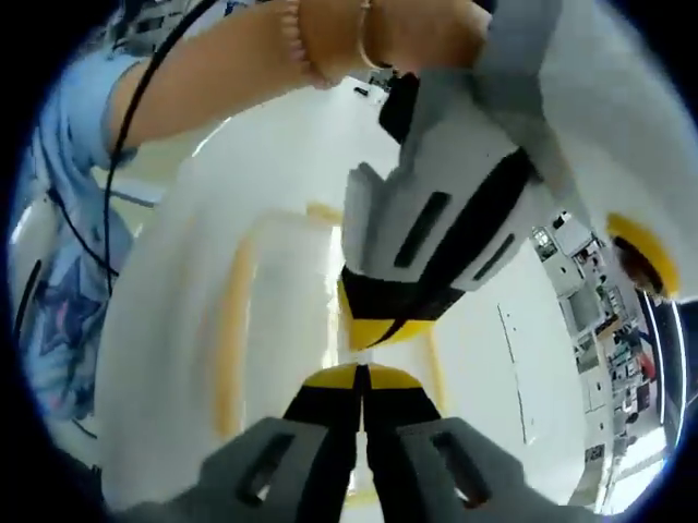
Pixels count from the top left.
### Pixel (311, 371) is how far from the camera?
Depth: 0.182 meters.

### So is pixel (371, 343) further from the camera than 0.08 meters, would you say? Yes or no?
Yes.

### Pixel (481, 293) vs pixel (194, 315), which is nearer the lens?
Should be pixel (194, 315).

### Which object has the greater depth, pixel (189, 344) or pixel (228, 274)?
Pixel (228, 274) is the more distant one.

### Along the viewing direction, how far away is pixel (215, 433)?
I'd say 0.112 meters.

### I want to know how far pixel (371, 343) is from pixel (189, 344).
Around 0.152 meters, point to point.

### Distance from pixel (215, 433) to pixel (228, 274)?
I get 0.145 meters.

